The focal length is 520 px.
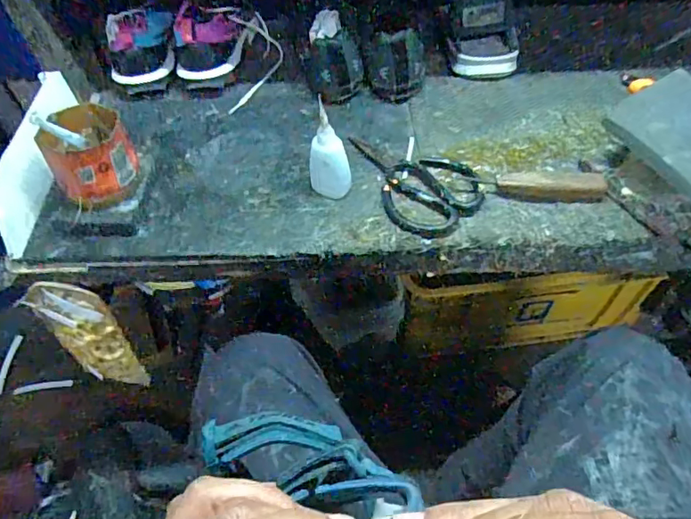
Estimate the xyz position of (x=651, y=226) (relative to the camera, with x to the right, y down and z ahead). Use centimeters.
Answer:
(29.9, -3.2, 51.1)

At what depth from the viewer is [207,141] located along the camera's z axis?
2.066 ft

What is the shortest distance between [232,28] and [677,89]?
0.536m

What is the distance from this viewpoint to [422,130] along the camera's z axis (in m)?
0.625

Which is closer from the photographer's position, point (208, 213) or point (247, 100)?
point (208, 213)

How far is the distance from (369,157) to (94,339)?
38.2 centimetres

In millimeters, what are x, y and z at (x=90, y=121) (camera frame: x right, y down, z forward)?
(-242, -131, 498)

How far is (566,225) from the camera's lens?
52.9 cm

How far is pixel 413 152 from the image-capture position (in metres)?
0.602

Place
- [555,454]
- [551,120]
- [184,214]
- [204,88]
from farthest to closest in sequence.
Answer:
[204,88], [551,120], [184,214], [555,454]

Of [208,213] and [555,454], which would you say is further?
[208,213]

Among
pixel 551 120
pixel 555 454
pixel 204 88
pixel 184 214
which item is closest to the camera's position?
pixel 555 454

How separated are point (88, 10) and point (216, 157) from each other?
0.234 m

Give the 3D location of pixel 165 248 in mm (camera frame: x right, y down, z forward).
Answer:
(-182, -11, 528)

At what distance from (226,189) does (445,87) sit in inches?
12.23

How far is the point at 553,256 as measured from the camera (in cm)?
53.8

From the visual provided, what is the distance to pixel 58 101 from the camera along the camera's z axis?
0.620 m

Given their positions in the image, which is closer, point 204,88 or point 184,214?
point 184,214

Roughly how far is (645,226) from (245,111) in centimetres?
47.0

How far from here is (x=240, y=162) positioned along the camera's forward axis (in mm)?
609

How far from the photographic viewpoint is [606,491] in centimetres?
44.7

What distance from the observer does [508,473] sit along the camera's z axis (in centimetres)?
50.0

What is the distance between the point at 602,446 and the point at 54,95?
69.4 centimetres
